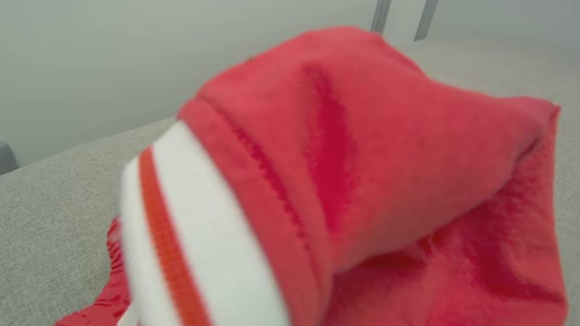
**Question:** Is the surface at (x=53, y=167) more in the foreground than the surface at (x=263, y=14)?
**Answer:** Yes.

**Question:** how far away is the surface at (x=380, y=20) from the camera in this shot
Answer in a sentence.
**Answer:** Its depth is about 1077 millimetres.

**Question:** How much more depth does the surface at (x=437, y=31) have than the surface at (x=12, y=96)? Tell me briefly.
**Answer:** About 526 millimetres.

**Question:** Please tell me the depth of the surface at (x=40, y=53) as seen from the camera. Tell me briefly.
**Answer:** Depth: 462 millimetres.

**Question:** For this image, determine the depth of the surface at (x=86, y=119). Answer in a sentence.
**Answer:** That's 564 millimetres.

